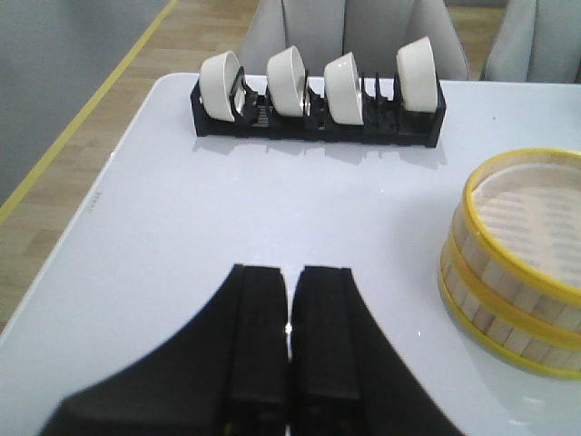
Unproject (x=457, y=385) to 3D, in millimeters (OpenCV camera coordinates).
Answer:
(163, 184, 441)

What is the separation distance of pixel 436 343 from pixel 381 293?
0.259 feet

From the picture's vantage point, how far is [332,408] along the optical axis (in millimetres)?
73

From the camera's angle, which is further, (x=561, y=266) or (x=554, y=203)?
(x=554, y=203)

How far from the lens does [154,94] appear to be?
2.783ft

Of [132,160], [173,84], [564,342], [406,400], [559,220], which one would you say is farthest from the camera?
[173,84]

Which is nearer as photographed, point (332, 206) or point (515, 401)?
point (515, 401)

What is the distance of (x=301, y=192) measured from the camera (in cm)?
65.1

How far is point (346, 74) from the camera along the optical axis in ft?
2.23

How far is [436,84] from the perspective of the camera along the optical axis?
67.2 centimetres

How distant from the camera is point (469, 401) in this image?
0.43 meters

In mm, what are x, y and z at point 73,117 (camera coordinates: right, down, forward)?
(-1049, -387, 2164)

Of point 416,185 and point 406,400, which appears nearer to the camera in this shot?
point 406,400

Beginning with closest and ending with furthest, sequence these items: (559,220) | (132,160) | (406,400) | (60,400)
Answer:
(406,400), (60,400), (559,220), (132,160)

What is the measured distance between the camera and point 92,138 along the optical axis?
2.06 meters

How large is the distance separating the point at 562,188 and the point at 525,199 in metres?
0.05

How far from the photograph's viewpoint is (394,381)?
0.254 feet

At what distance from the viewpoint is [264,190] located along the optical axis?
65.4 cm

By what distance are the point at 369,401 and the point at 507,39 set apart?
1.02 metres

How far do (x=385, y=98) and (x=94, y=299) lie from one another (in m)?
0.56

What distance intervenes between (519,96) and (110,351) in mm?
799

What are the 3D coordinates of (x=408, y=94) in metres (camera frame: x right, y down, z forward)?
(0.182, -0.159, 0.692)

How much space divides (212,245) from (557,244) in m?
0.39
